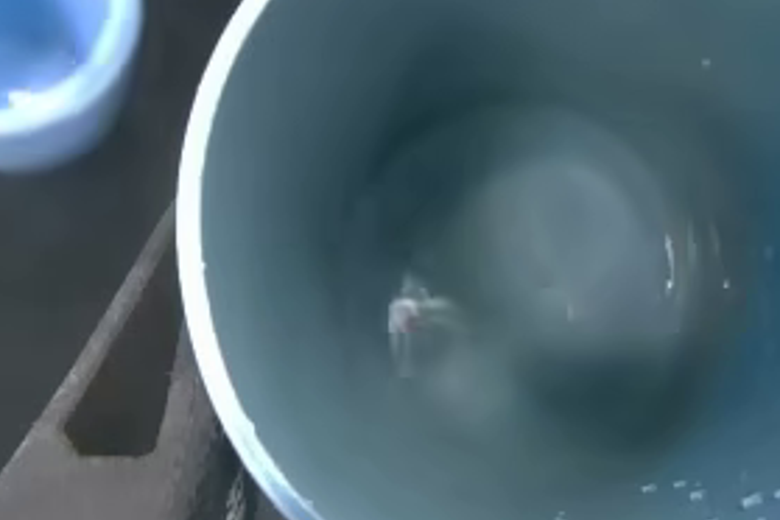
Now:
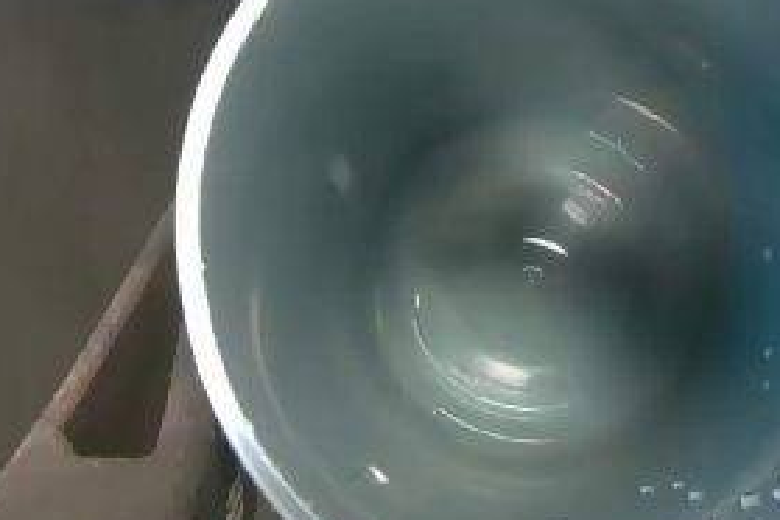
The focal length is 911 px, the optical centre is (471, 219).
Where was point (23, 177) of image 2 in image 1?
out of view
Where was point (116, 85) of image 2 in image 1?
out of view
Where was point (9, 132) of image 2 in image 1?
out of view
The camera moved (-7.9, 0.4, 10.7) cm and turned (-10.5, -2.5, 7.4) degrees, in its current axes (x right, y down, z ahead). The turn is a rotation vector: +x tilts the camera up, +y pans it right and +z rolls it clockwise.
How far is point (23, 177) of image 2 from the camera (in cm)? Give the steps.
Match in image 1: out of view, so can't triangulate
Depth by eye ≈ 20.9 cm
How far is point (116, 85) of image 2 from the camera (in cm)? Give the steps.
Match in image 1: out of view, so can't triangulate
Depth by eye ≈ 21.5 cm
